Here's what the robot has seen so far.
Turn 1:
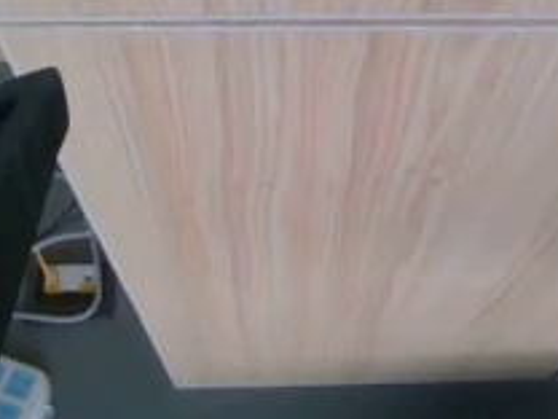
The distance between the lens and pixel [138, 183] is 57.8 cm.
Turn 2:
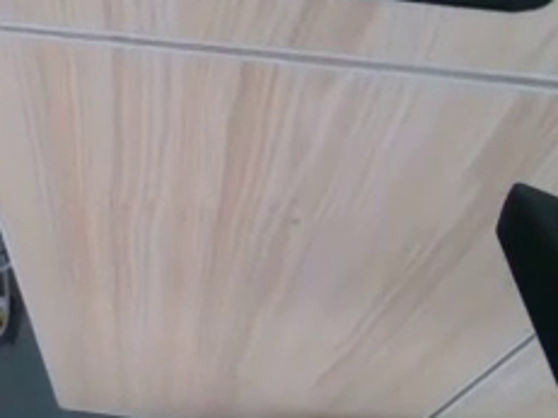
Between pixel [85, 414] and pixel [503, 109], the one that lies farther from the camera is pixel [85, 414].
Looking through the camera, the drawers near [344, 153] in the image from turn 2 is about 54.1 cm away.
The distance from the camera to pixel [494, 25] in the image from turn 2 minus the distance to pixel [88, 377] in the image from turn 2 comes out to -51.8 cm.
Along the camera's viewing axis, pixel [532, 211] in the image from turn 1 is 63.5 cm out.
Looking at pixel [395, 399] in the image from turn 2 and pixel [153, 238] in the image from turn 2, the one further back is pixel [395, 399] in the image from turn 2.
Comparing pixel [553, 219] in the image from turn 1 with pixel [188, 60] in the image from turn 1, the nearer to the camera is pixel [188, 60] in the image from turn 1.
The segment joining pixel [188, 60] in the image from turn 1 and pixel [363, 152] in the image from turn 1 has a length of 14.3 cm.
